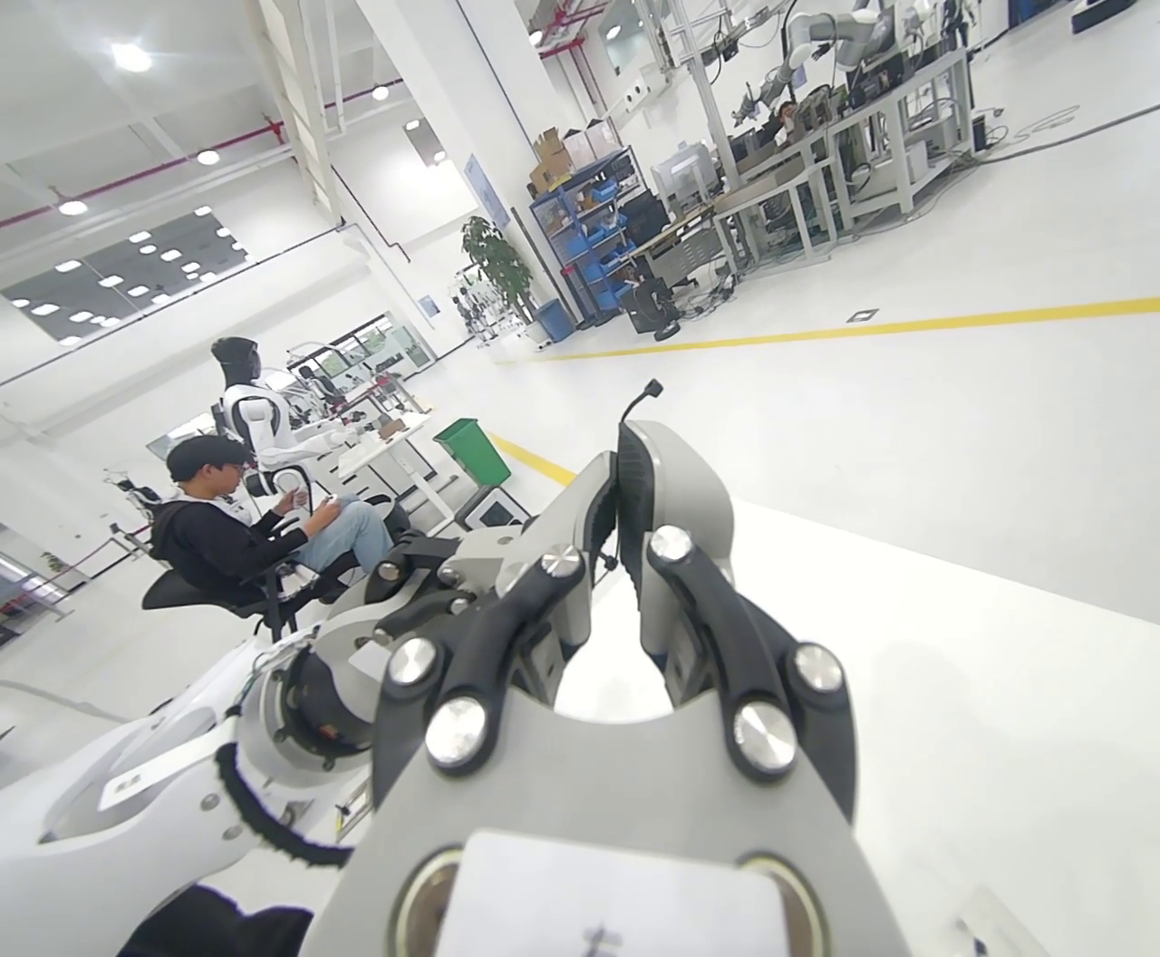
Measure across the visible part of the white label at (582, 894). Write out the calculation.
Actual size ≈ 3.6 cm
Edges: (452, 894), (778, 894)
Size in pixels = 778 - 452 = 326 px
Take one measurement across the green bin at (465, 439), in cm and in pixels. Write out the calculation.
Actual size ≈ 49.1 cm
Edges: (451, 425), (503, 481)
Size in pixels = √((503 - 451)² + (481 - 425)²) = 76 px
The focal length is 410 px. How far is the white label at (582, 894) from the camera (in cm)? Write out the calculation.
Depth = focal length × actual size / size in pixels = 410 × 3.6 / 326 = 4.5 cm
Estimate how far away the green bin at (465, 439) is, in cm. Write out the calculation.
Depth = focal length × actual size / size in pixels = 410 × 49.1 / 76 = 264.9 cm
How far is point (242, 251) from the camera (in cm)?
579.8
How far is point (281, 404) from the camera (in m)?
2.228
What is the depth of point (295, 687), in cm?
18.4
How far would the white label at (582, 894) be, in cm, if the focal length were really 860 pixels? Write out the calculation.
Depth = focal length × actual size / size in pixels = 860 × 3.6 / 326 = 9.5 cm
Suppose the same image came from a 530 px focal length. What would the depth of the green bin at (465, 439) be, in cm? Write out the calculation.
Depth = focal length × actual size / size in pixels = 530 × 49.1 / 76 = 342.4 cm
